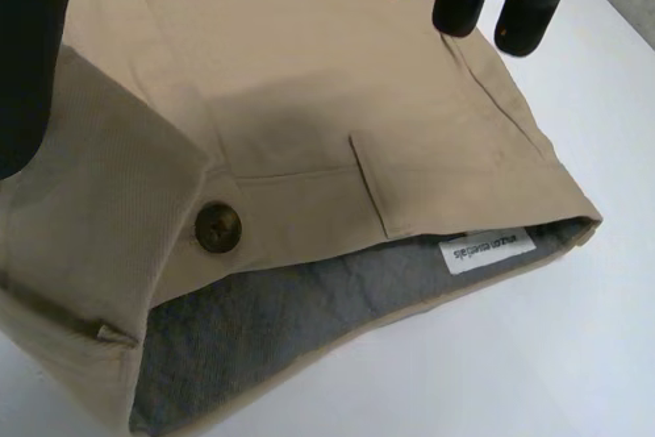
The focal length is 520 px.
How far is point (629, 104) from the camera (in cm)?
49.9
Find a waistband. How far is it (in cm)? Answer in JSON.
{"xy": [303, 216], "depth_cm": 22.5}
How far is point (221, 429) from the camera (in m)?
0.171
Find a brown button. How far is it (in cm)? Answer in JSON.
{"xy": [220, 227], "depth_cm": 19.5}
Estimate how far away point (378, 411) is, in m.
0.200
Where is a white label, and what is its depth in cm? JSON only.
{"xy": [487, 249], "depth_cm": 27.5}
